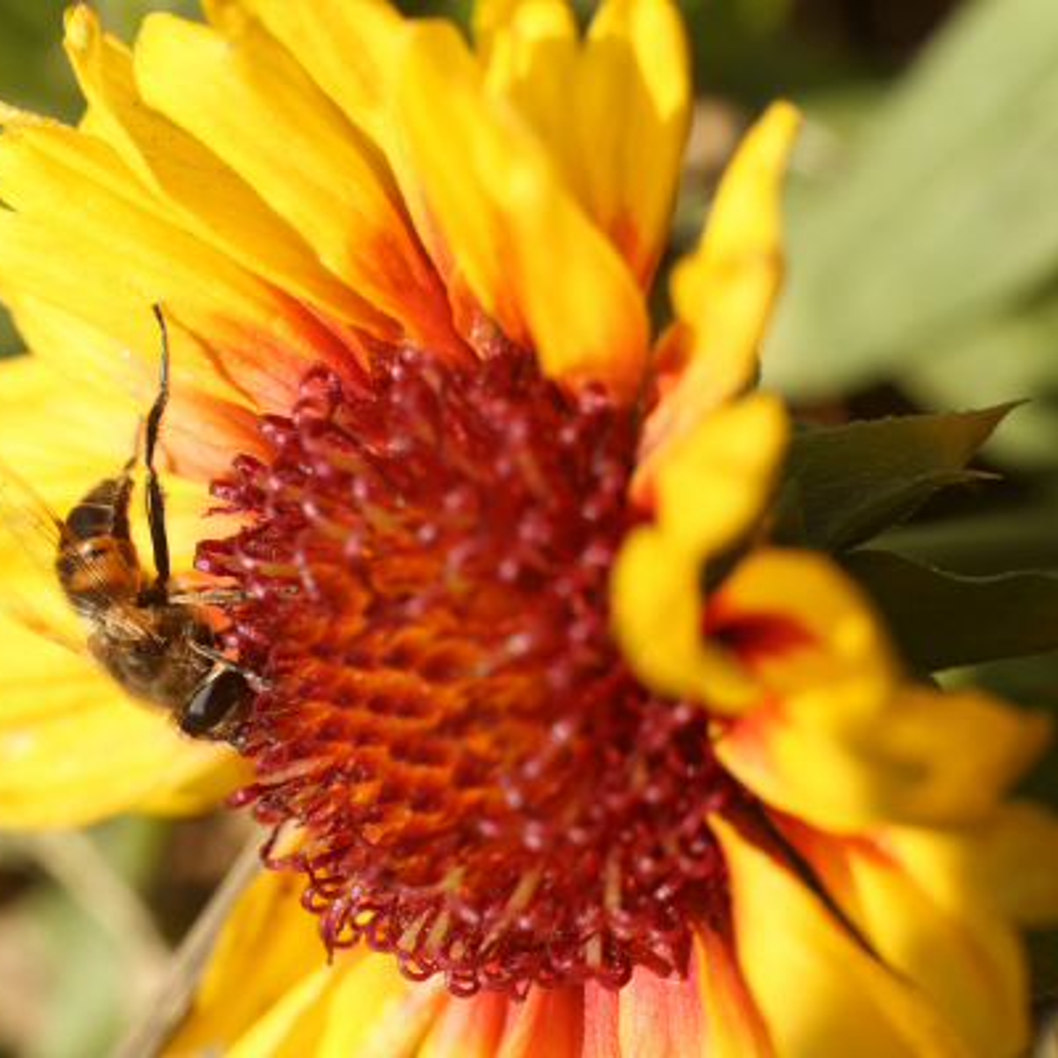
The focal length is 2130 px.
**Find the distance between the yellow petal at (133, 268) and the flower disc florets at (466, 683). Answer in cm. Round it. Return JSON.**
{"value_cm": 2}

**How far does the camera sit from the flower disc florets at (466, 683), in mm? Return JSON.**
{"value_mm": 78}

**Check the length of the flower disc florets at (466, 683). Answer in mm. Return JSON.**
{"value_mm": 23}

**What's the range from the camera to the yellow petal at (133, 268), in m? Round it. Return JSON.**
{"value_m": 0.08}

